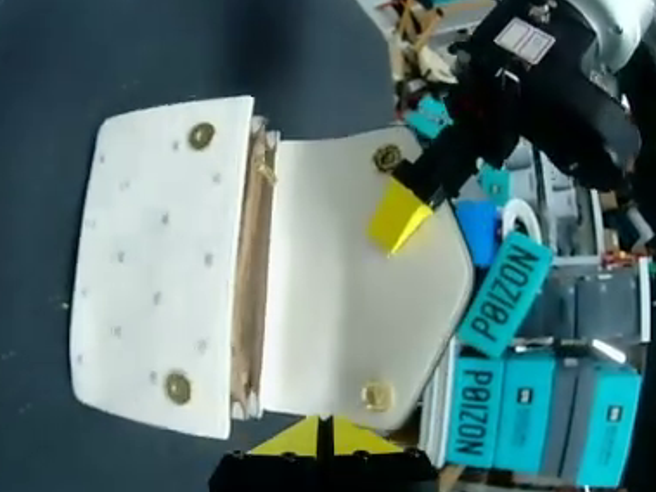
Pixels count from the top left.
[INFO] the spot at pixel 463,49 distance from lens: 0.177 m
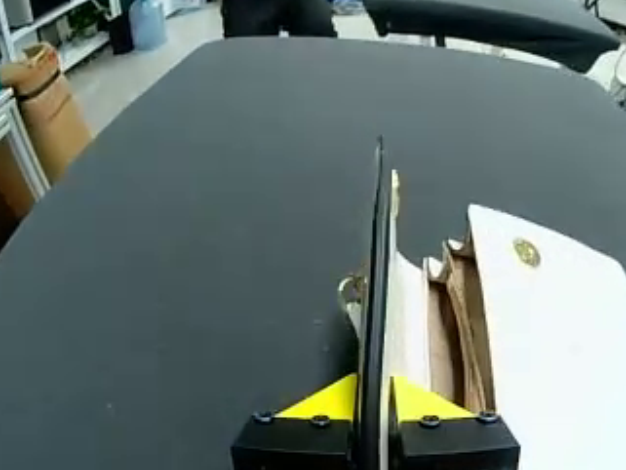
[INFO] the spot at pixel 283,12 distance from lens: 1.338 m
